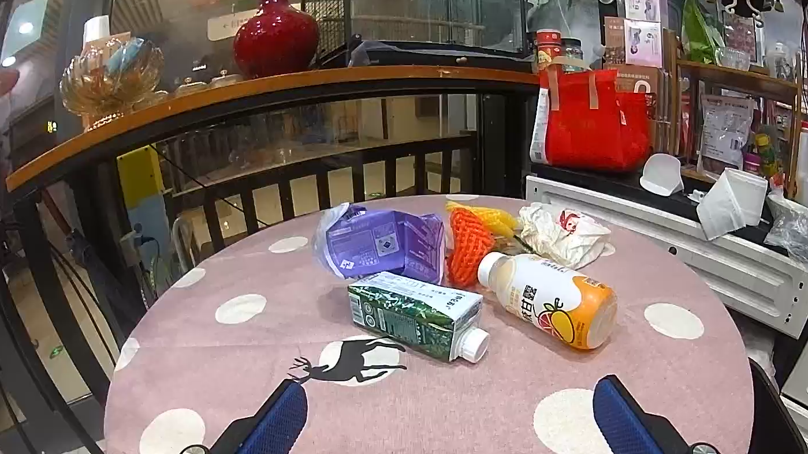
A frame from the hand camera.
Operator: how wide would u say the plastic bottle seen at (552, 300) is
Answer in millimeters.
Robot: Around 56 millimeters
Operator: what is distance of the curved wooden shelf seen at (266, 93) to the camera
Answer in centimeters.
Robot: Around 47.0 centimeters
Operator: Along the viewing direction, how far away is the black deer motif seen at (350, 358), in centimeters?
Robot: Around 29.1 centimeters
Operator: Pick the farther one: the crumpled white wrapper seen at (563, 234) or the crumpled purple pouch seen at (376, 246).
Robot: The crumpled white wrapper
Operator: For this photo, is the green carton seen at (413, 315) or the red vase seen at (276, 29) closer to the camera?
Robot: The green carton
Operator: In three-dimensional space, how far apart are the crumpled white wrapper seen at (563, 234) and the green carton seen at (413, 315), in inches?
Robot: Around 10.6 inches
